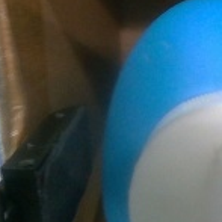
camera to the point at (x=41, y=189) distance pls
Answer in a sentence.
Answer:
The estimated depth of the point at (x=41, y=189) from the camera is 7 centimeters.
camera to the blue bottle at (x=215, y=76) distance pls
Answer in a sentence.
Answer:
The estimated depth of the blue bottle at (x=215, y=76) from the camera is 6 centimeters.
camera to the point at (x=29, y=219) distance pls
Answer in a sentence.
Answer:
The estimated depth of the point at (x=29, y=219) from the camera is 7 centimeters.
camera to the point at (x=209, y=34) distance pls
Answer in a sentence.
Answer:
The estimated depth of the point at (x=209, y=34) from the camera is 7 centimeters.
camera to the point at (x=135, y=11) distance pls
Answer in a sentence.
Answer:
The estimated depth of the point at (x=135, y=11) from the camera is 23 centimeters.
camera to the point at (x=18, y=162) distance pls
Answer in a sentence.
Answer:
The estimated depth of the point at (x=18, y=162) from the camera is 7 centimeters.
